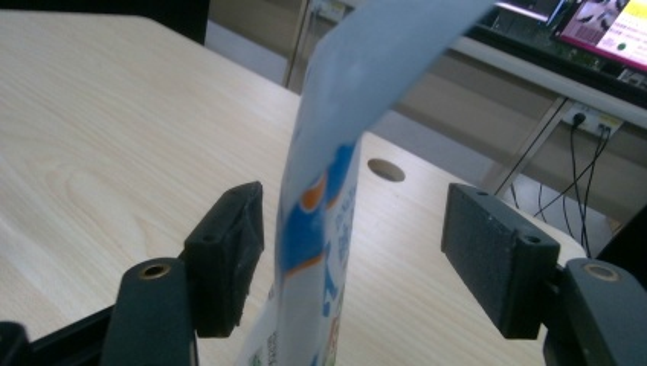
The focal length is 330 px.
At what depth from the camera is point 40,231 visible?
0.209 meters

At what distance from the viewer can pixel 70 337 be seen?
2.27 inches

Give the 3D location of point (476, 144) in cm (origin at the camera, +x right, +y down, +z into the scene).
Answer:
(61.2, -15.4, 131.4)

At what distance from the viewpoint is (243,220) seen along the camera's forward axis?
8.0 cm

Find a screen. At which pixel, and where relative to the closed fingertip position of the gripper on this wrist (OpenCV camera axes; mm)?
(601, 23), offset (734, -431, 766)

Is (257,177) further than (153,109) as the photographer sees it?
No

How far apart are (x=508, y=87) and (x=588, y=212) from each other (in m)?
0.618

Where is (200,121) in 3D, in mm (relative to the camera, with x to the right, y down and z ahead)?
(-138, -70, 375)

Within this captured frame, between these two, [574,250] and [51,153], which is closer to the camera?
[51,153]

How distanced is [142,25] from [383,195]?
520 mm

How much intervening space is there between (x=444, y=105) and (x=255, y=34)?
0.899m

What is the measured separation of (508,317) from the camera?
7.3 centimetres

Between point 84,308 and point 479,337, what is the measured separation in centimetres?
25.9

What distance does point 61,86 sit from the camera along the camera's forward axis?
34.8 centimetres

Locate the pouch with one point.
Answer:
(328,206)

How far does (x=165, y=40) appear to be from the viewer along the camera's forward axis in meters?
0.544

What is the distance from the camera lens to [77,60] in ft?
1.316

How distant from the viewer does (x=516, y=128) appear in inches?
48.25

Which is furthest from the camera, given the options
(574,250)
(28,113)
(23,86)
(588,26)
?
(588,26)
